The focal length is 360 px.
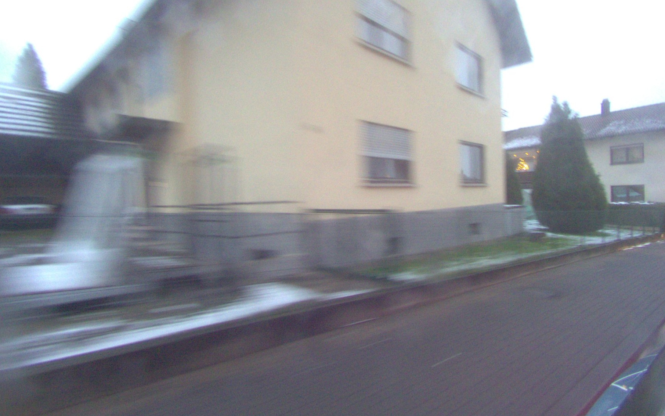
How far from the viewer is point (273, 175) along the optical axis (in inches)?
270

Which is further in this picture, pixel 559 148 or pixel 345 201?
pixel 559 148

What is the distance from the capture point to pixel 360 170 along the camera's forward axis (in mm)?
7434

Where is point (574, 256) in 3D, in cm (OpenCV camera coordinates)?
(592, 115, 897)

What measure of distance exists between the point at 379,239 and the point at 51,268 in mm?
5647

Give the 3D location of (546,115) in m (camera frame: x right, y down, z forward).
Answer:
(9.29, -3.86, 15.81)

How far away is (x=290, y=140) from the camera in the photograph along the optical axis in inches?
254

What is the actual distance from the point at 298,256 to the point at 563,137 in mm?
14417

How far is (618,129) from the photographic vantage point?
26.1m

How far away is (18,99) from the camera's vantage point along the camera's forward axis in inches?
586

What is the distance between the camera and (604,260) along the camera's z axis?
917 cm

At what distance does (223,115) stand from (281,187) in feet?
8.34

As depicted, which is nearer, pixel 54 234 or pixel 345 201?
pixel 54 234

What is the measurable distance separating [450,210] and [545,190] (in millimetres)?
7984

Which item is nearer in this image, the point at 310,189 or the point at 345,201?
the point at 310,189

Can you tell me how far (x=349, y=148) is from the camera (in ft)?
23.7

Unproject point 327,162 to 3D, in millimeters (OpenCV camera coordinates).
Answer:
(-89, -807, 6786)

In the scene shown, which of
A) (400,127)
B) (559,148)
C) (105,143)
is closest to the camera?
(400,127)

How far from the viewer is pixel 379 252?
7881 millimetres

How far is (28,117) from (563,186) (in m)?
21.9

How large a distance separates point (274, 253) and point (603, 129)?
30425 mm

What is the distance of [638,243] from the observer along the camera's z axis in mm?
13389

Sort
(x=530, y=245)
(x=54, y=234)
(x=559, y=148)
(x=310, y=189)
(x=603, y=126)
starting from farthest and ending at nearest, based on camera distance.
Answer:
(x=603, y=126), (x=559, y=148), (x=530, y=245), (x=310, y=189), (x=54, y=234)
